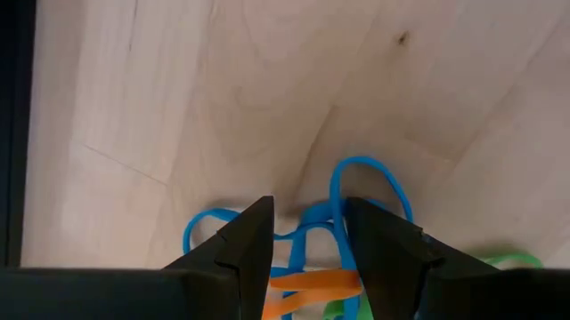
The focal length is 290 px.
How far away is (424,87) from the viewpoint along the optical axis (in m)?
0.09

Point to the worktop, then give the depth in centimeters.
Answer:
[222,97], 10.2 centimeters

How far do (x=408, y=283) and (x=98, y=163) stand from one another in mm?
125

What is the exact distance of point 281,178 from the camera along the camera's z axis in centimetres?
10.8

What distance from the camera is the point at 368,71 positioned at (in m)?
0.09

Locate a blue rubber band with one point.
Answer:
[356,191]

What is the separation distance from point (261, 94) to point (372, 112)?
0.04 m

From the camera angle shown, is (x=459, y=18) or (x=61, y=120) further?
(x=61, y=120)

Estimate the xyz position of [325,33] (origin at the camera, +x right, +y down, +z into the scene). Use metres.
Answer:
(0.012, -0.040, 0.089)

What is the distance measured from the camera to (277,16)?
0.295ft

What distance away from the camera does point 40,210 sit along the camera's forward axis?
0.450 feet

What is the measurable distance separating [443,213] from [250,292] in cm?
7.3

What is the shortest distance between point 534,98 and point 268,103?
0.08 meters

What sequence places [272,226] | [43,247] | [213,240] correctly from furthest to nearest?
[43,247] → [272,226] → [213,240]

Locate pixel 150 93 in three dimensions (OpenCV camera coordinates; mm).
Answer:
(-51, -26, 106)

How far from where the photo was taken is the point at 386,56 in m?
0.09

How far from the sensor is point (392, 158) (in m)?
0.10

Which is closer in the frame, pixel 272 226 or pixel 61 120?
pixel 272 226

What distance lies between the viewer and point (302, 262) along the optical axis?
0.11m
